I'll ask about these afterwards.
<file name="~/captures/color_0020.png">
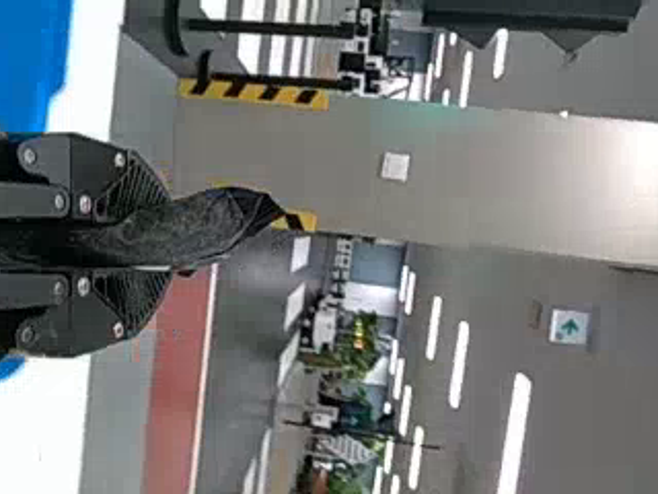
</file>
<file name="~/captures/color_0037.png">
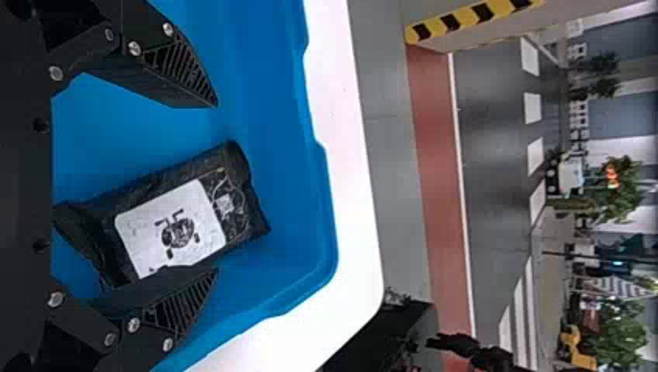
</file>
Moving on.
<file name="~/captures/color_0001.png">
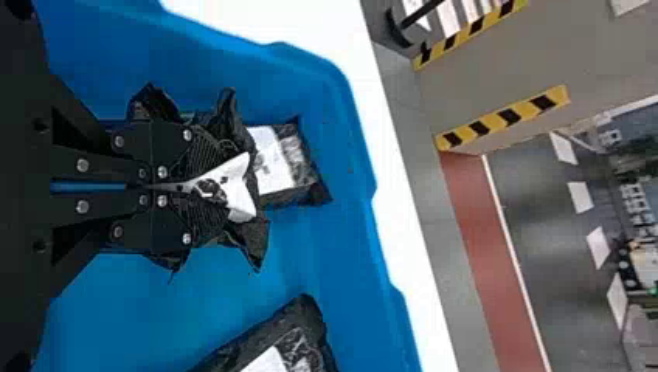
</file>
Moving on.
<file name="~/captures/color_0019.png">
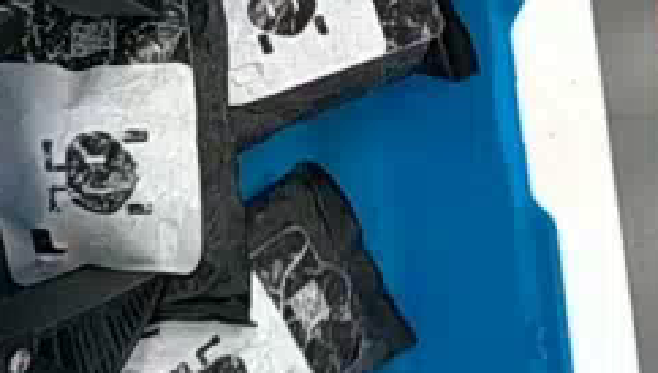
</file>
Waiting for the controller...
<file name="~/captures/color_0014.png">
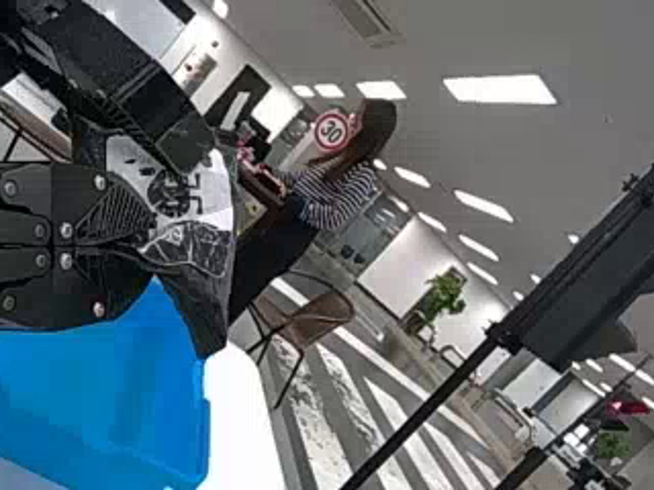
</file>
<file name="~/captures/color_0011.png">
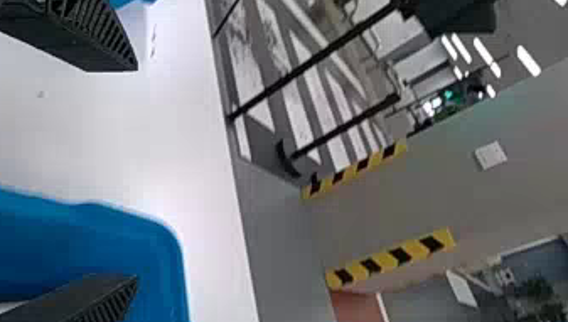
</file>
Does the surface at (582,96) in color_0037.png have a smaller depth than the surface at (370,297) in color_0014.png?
no
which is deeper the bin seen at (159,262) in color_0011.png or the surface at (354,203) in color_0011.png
the surface at (354,203) in color_0011.png
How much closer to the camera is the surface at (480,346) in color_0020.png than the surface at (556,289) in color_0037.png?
2.1 m
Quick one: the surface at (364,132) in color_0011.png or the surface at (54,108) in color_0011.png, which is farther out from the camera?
the surface at (364,132) in color_0011.png
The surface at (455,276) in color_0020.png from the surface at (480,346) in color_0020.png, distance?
approximately 2.1 m
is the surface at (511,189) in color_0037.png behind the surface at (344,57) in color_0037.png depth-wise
yes
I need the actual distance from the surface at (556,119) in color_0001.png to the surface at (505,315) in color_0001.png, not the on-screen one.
approximately 1.5 m
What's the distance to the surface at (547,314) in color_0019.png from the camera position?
approximately 0.2 m
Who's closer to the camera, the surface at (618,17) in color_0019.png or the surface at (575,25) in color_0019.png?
the surface at (575,25) in color_0019.png
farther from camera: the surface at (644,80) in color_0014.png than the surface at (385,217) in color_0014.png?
no
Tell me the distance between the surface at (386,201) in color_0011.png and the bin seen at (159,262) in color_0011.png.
approximately 2.2 m
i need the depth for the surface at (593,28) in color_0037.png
approximately 10.5 m
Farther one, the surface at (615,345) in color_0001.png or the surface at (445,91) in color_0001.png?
the surface at (615,345) in color_0001.png
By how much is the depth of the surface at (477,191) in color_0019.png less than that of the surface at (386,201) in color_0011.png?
2.0 m
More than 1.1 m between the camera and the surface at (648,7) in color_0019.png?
yes
